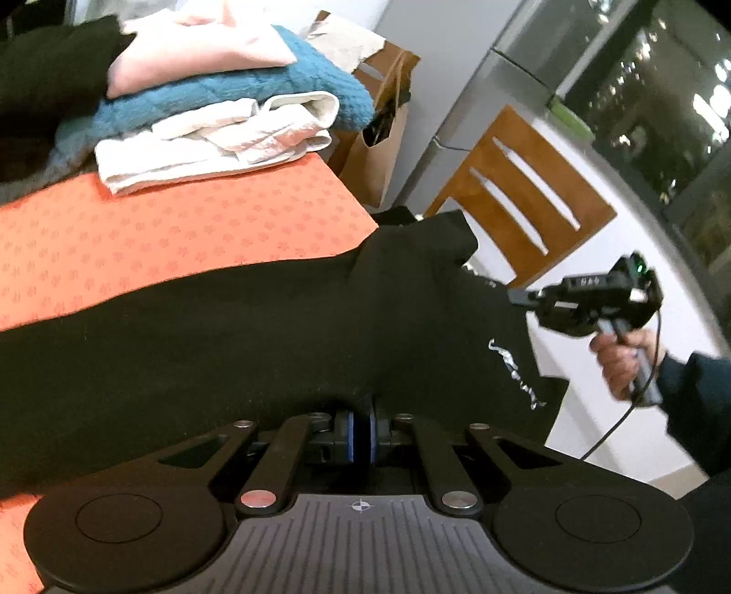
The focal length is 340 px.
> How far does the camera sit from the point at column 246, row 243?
0.301 m.
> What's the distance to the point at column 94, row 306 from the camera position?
0.185 m.
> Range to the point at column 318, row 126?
0.341 m.
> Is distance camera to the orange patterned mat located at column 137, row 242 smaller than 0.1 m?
Nope.
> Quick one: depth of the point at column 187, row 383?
0.177 m.
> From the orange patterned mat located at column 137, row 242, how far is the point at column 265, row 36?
0.260 m.
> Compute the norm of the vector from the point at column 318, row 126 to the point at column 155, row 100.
0.183 m.
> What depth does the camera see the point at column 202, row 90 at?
0.265 m.
